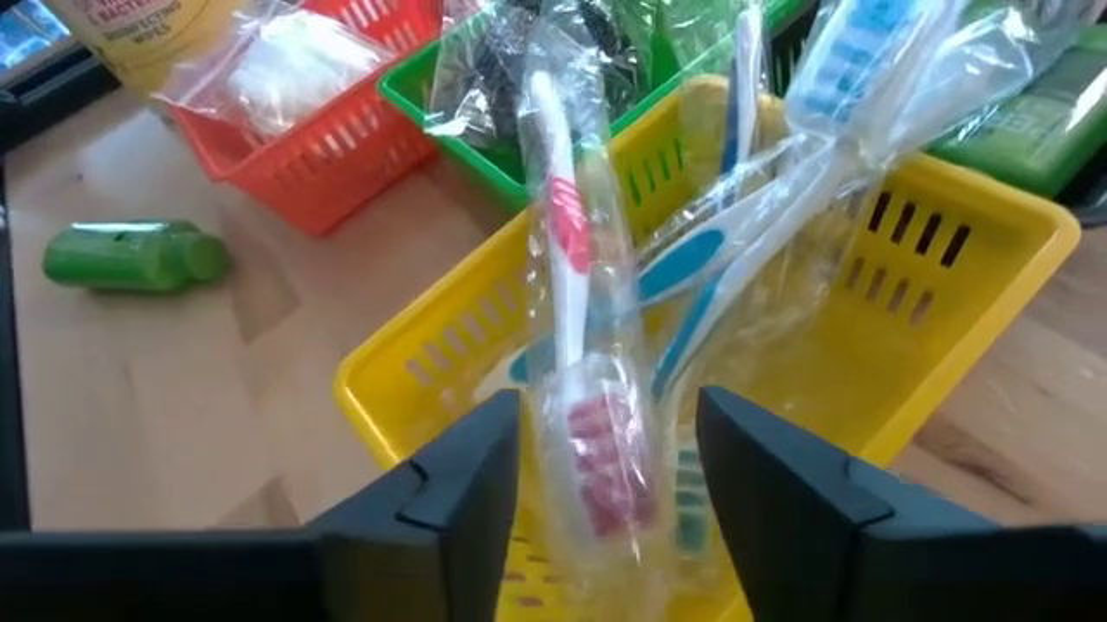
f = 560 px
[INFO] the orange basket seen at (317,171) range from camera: 10in
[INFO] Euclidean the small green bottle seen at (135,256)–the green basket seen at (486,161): 8in
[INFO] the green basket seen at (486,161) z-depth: 7in
